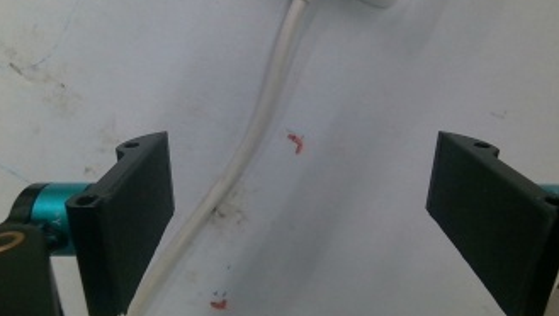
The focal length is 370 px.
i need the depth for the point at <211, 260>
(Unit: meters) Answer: It's roughly 0.197 meters from the lens.
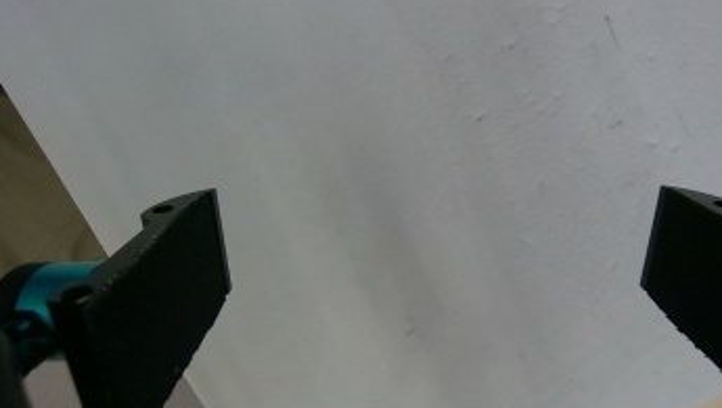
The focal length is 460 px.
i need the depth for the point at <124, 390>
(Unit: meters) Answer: It's roughly 0.067 meters from the lens.
